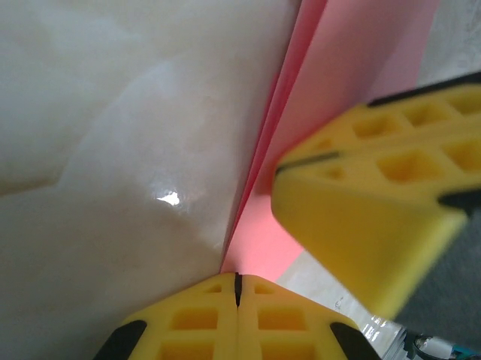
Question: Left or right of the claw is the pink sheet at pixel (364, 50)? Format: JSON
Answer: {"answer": "right"}

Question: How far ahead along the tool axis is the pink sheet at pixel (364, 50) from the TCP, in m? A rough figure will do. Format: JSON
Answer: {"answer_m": 0.05}

